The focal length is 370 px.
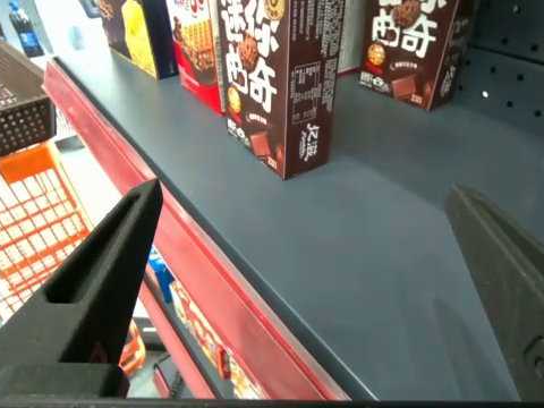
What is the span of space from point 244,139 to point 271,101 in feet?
0.204

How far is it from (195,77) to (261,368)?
0.914 ft

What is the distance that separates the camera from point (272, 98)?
24.9 centimetres

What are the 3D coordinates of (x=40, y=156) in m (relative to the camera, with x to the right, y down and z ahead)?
(-0.353, -0.072, 0.567)

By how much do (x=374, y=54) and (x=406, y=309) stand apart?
0.289 meters

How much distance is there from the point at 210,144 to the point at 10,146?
394mm

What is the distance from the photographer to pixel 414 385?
0.171m

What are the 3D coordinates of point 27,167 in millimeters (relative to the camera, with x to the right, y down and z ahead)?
(-369, -56, 563)

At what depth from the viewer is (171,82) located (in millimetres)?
412

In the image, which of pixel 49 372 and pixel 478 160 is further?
pixel 478 160

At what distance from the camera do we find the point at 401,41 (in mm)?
360

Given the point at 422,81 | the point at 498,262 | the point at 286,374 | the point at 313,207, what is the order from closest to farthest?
1. the point at 498,262
2. the point at 286,374
3. the point at 313,207
4. the point at 422,81

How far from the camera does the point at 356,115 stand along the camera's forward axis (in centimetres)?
34.9

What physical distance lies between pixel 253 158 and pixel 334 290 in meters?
0.138

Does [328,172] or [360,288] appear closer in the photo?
[360,288]

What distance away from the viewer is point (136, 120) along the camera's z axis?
0.356 meters

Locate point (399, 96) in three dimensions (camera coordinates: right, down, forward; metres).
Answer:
(0.135, -0.113, 0.385)

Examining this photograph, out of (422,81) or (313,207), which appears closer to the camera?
(313,207)

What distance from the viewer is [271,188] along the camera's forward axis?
0.903 ft

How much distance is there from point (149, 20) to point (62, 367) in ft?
1.311

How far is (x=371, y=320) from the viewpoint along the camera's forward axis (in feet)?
0.644

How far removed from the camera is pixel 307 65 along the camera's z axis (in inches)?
9.04

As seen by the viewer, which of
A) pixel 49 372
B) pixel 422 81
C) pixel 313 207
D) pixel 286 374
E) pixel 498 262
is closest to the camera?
pixel 49 372
